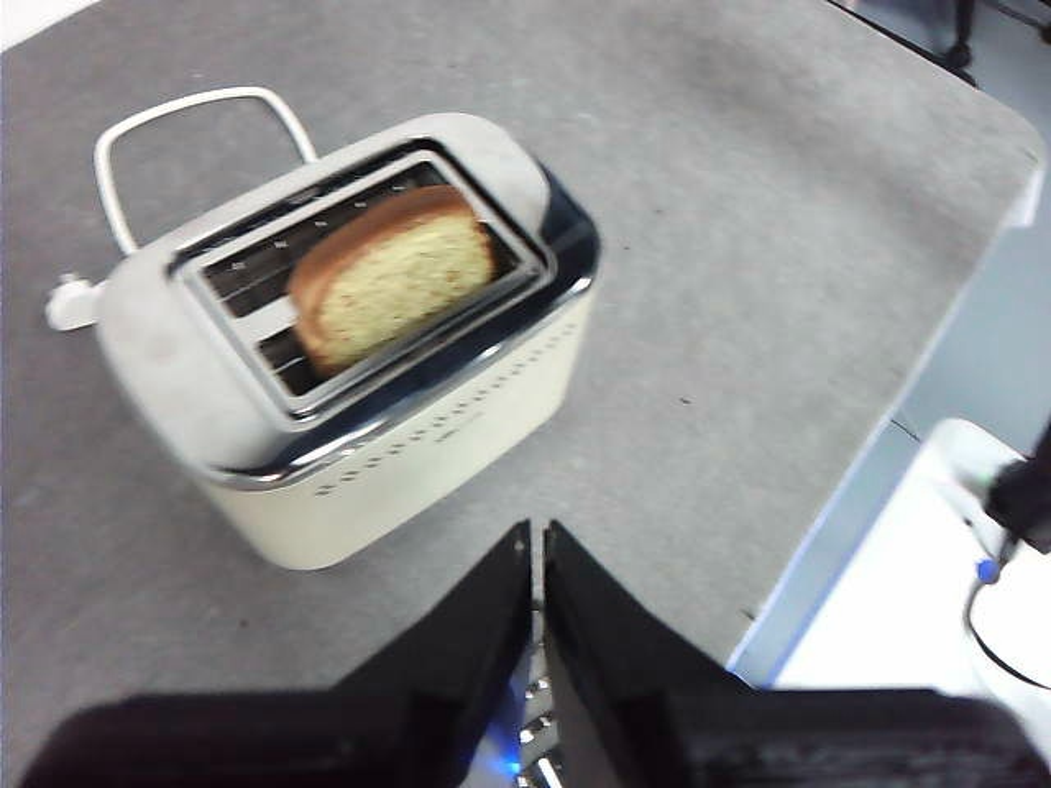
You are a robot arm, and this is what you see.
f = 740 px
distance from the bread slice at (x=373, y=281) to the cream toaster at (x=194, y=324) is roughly 3.6 inches
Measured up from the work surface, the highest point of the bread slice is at 9.1 inches.
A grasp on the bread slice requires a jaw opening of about 2.3 inches.
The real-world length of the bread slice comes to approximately 3.9 inches.
